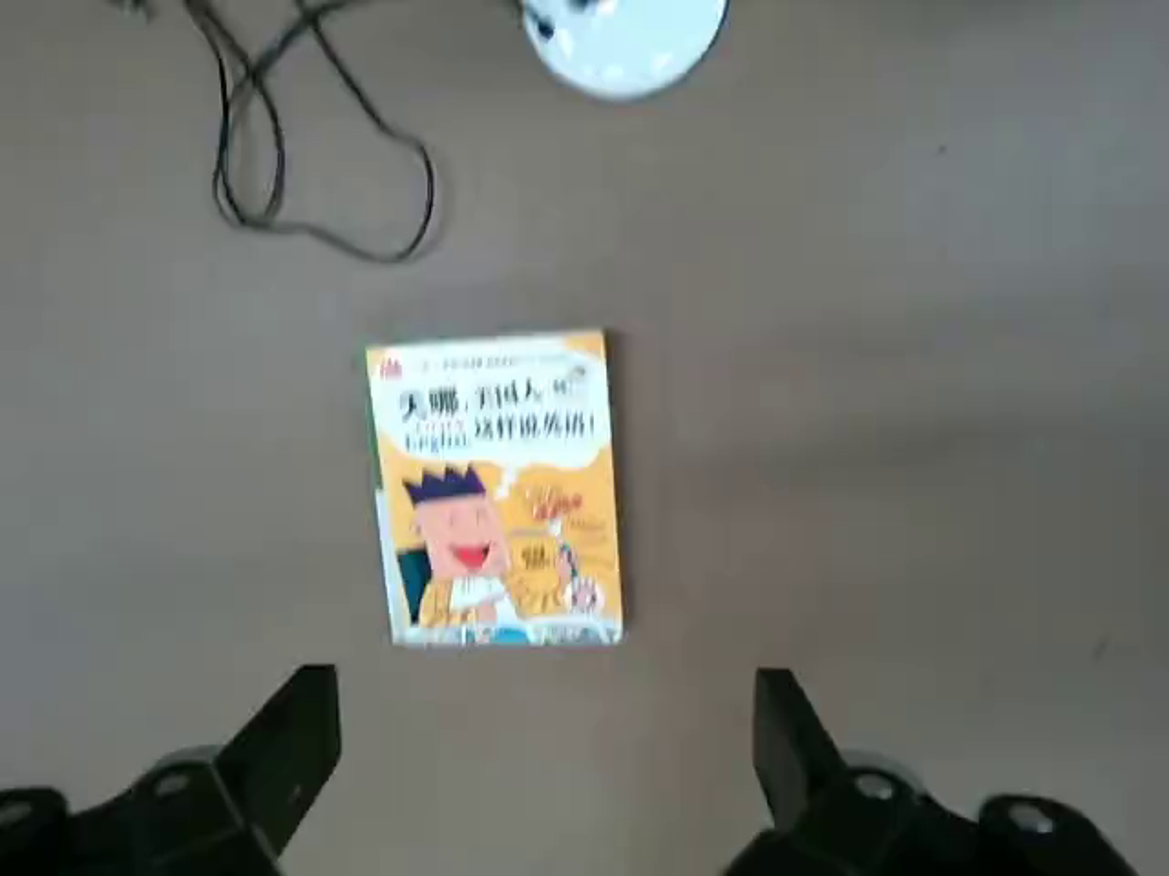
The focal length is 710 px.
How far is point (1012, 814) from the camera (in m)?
0.09
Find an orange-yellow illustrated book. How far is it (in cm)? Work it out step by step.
Location: (495, 488)
Endpoints: (485, 338), (506, 641)
Size in the image = √((506 - 485)² + (641 - 338)²) = 304 px
Physical size ≈ 23.5 cm
Depth = focal length × physical size / size in the image = 710 × 23.5 / 304 = 54.9 cm
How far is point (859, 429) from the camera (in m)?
0.53
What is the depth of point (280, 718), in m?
0.12
